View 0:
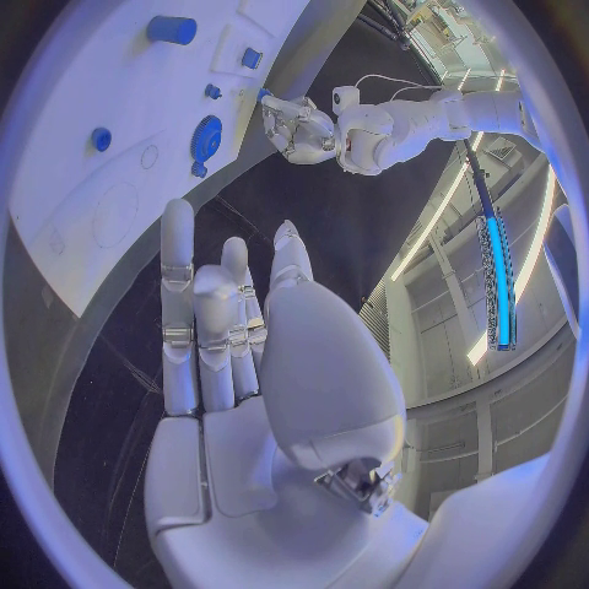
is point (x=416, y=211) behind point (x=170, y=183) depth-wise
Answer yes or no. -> Yes
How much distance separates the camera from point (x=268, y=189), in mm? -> 921
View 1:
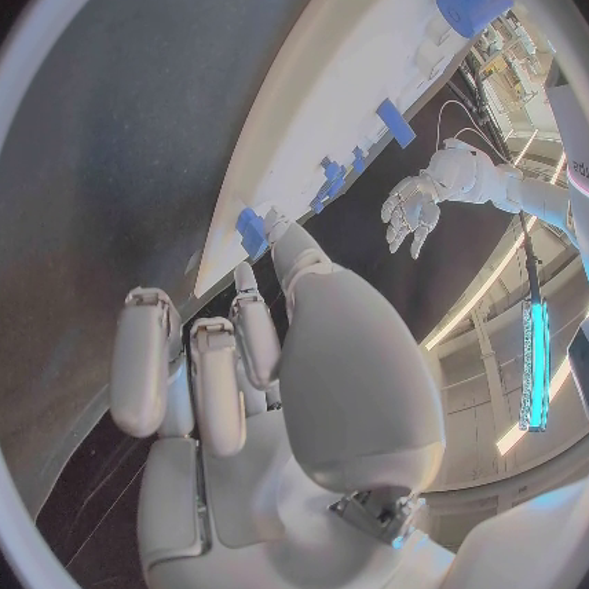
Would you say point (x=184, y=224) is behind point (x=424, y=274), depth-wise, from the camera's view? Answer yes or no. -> No
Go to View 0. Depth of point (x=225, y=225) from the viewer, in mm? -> 834
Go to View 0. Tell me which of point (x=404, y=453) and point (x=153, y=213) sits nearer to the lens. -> point (x=153, y=213)
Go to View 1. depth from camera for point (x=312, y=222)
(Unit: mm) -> 1048
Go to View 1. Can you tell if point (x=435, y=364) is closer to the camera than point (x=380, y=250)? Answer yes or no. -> No
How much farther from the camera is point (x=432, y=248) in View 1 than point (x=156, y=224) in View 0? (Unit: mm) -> 795
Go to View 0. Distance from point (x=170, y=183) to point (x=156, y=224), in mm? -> 55
